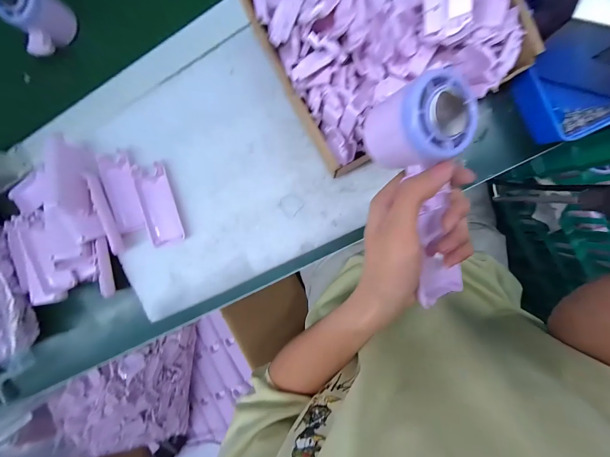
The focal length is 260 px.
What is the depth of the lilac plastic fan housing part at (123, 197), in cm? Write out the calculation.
Edge pixels: (115, 154), (131, 231)
Real size: about 10.2 cm
Size in the image = sqrt((131 - 115)^2 + (231 - 154)^2) = 79 px
Distance = focal length * real size / size in the image = 260 * 10.2 / 79 = 33.6 cm
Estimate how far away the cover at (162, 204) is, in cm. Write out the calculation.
Edge pixels: (140, 166), (162, 245)
Real size: about 10.5 cm
Size in the image = sqrt((162 - 140)^2 + (245 - 166)^2) = 82 px
Distance = focal length * real size / size in the image = 260 * 10.5 / 82 = 33.3 cm
